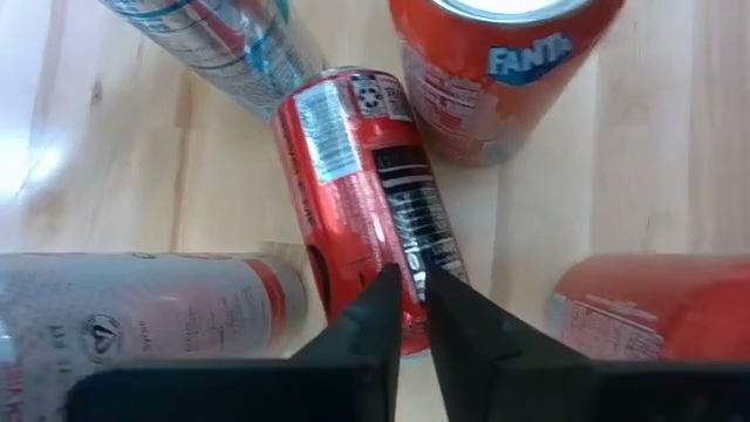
Q1. Current distance from fingertips to the silver blue-tabbed drink can at pixel (238, 39)? Measure in millimetres.
A1. 109 mm

Q2. Current distance from fingertips to the tall silver can at pixel (106, 310)? Measure in millimetres.
A2. 78 mm

Q3. Current distance from fingertips to the red can at pixel (368, 203)? Measure in millimetres.
A3. 44 mm

